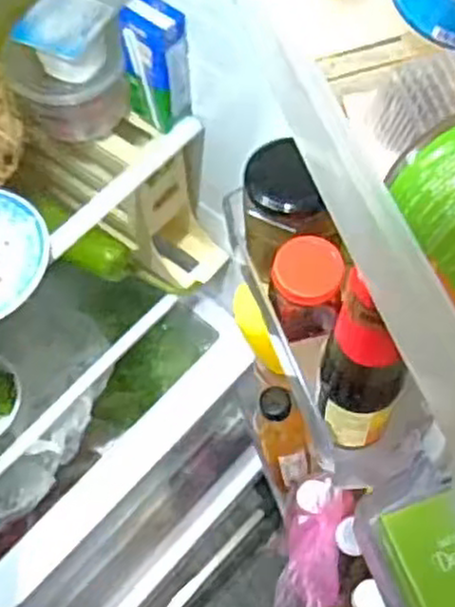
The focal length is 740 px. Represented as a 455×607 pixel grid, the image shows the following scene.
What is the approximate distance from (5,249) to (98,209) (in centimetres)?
10.0

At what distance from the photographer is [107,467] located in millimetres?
940

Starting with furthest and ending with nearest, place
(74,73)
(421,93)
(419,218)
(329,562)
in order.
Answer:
(74,73)
(329,562)
(421,93)
(419,218)

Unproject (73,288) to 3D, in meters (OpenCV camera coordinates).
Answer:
(-0.243, -0.023, 1.159)

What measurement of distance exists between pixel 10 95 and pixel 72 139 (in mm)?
79

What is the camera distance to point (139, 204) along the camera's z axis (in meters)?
0.814

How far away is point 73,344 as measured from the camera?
939 mm

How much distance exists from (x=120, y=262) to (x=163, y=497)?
13.44 inches

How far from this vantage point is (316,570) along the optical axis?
24.86 inches

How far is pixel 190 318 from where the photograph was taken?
111.9 cm

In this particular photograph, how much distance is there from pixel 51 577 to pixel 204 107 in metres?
0.580

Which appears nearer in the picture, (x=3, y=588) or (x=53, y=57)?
(x=53, y=57)

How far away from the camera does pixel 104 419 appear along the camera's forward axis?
1.084 metres

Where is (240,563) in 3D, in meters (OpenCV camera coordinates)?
(0.024, 0.467, 1.284)

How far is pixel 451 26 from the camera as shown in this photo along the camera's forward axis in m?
0.312

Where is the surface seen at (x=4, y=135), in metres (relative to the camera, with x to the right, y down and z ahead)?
(-0.205, -0.153, 0.687)

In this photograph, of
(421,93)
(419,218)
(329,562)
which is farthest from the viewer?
(329,562)

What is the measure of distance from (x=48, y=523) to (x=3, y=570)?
77mm

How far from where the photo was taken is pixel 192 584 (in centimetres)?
124.0

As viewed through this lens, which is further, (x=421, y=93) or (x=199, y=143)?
(x=199, y=143)

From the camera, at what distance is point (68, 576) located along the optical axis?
91.0 centimetres

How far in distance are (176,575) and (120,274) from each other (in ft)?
1.927

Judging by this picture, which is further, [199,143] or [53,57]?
[199,143]
